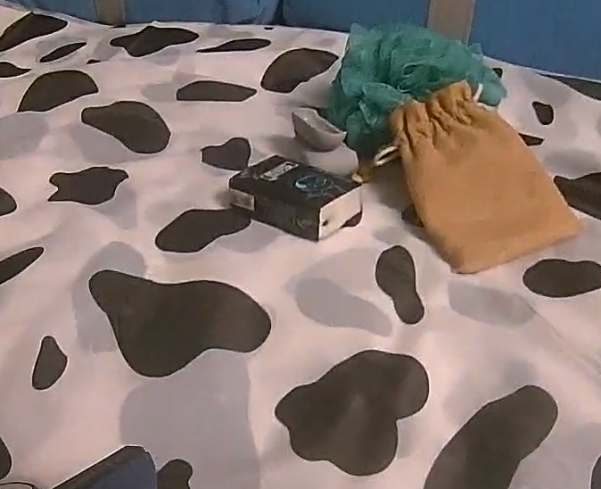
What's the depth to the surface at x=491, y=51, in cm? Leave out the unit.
62.5
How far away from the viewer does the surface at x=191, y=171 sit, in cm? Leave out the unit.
47.9
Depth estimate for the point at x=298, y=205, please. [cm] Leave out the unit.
40.4
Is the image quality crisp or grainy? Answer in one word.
Grainy
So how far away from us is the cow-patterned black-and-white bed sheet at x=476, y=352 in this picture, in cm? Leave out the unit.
32.7
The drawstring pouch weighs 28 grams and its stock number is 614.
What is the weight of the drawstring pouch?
The drawstring pouch weighs 28 grams.
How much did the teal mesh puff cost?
The photo doesn't show what the teal mesh puff cost, so I can't tell.
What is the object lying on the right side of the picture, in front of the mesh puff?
It is a tan fabric pouch with a drawstring top.
